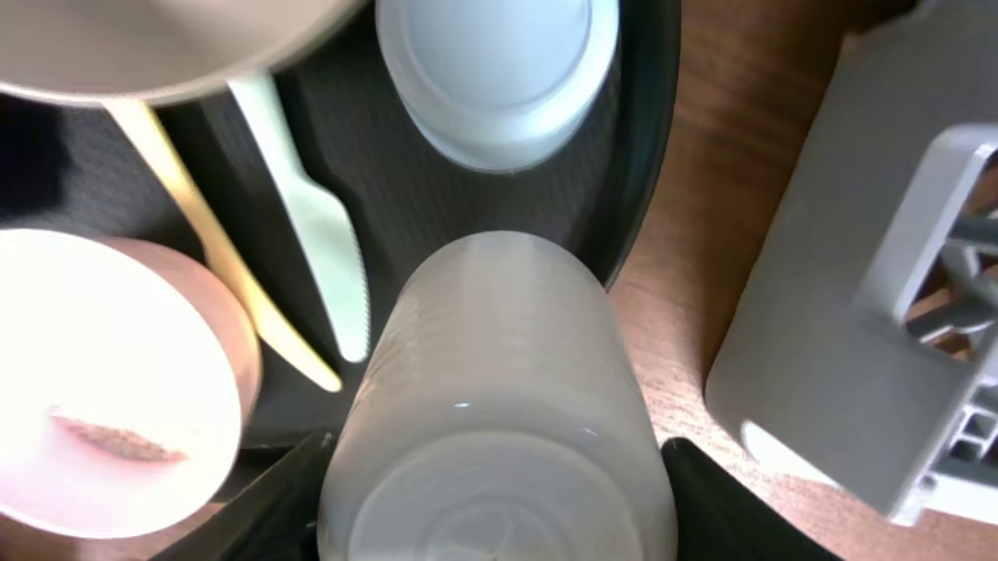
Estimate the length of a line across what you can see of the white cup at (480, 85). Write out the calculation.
Real size ~ 4.9 cm
Edges: (395, 85), (601, 85)
Apparent size = 601 - 395 = 206 px
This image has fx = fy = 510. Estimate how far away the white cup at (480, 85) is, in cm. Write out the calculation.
Depth = focal length * real size / apparent size = 510 * 4.9 / 206 = 12.1 cm
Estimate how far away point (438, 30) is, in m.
0.115
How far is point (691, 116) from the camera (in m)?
0.206
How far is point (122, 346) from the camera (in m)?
0.210
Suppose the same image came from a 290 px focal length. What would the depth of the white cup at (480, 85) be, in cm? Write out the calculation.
Depth = focal length * real size / apparent size = 290 * 4.9 / 206 = 6.9 cm
